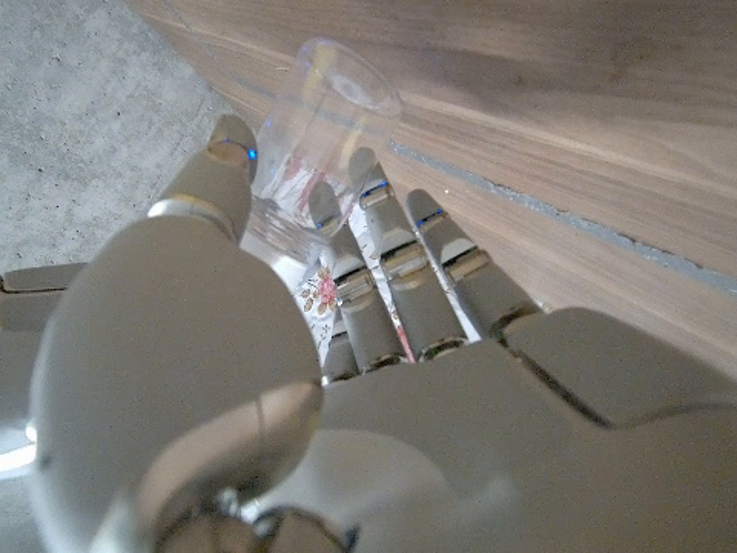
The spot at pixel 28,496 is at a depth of 77 centimetres.
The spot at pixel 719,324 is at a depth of 25 centimetres.
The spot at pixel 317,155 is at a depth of 12 centimetres.
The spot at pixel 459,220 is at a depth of 40 centimetres.
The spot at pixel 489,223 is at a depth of 35 centimetres.
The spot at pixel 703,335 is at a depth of 28 centimetres.
